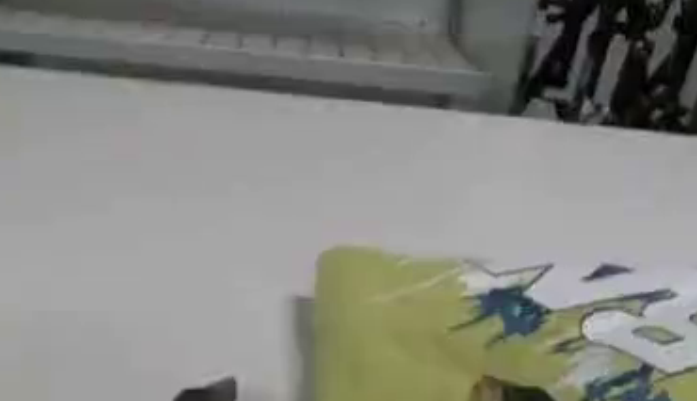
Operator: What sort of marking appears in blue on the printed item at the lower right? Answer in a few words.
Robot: Jagged, paint-like splashes
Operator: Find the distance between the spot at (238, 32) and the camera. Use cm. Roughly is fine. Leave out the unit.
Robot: 113
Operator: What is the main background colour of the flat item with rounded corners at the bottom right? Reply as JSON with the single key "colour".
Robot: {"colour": "yellow-green"}
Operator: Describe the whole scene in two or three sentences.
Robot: A slightly blurry view looks across a plain white surface, with a brightly printed, round-cornered item lying at the lower right. Two dark gripper tips poke in at the bottom edge. Behind the white surface are a pale grey structure and a cluster of dark, tangled-looking shapes at the top right.
